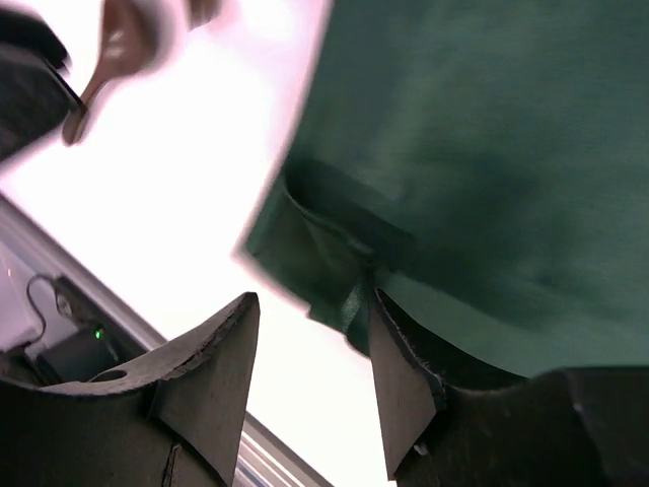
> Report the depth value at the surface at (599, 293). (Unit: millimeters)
120 millimeters
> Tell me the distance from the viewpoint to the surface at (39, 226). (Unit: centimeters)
44.5 centimeters
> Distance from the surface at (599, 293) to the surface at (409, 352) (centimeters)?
7.4 centimeters
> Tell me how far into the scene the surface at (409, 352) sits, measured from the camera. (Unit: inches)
3.4 inches
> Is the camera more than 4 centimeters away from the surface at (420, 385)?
yep
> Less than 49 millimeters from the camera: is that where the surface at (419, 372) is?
nope
